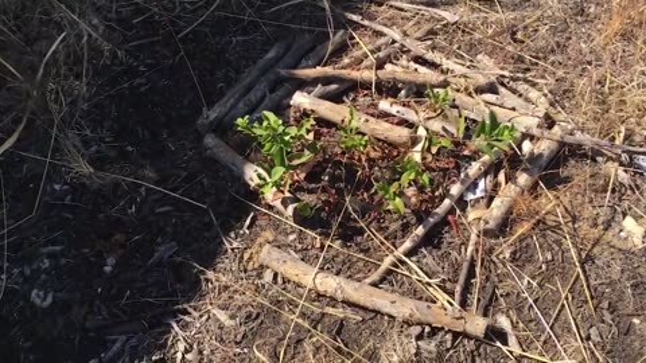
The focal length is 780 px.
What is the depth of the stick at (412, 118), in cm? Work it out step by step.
Endpoints: (378, 104), (457, 133)
Real size ≈ 35.7 cm
Size in pixels = √((457 − 378)² + (133 − 104)²) = 84 px
Depth = focal length × real size ÷ size in pixels = 780 × 35.7 ÷ 84 = 331.5 cm
